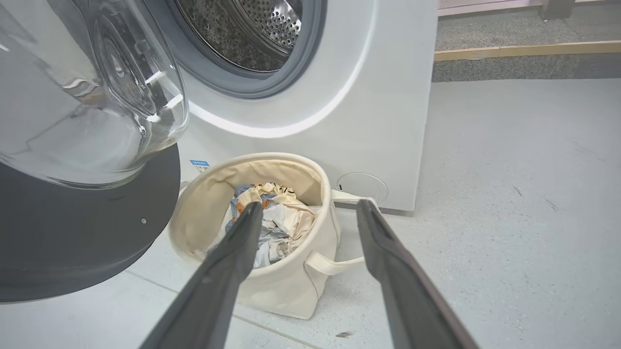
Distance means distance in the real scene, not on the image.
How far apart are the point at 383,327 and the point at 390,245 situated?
1.418 feet

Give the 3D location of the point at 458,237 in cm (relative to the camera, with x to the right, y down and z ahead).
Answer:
(31.8, 13.4, 49.7)

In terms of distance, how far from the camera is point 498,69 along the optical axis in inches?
32.12

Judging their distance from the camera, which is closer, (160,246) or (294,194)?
(294,194)

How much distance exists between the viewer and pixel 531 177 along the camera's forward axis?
21.93 inches

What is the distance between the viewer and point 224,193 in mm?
550

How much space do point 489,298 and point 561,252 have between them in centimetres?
17.7

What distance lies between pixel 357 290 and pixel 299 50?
447 mm

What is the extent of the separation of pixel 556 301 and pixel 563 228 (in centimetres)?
16.5

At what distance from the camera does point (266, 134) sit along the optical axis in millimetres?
506

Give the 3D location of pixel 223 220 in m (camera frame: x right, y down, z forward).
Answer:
(-0.192, 0.107, 0.549)

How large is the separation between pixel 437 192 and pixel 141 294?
0.770 m

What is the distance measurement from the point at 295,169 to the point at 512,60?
86.8cm

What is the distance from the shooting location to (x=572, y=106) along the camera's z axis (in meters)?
0.683

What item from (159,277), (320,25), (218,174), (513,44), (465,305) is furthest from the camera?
(513,44)

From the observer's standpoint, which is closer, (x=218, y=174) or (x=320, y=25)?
(x=320, y=25)

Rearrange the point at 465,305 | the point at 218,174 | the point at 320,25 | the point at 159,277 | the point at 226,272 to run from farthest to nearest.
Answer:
the point at 159,277 → the point at 218,174 → the point at 465,305 → the point at 320,25 → the point at 226,272

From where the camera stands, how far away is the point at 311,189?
498mm

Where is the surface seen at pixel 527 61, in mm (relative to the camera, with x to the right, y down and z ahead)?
(742, -381, 772)

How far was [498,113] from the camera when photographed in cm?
73.3

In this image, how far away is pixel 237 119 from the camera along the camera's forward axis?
523 millimetres

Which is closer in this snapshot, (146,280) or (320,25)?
(320,25)

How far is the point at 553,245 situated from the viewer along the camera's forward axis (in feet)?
1.451
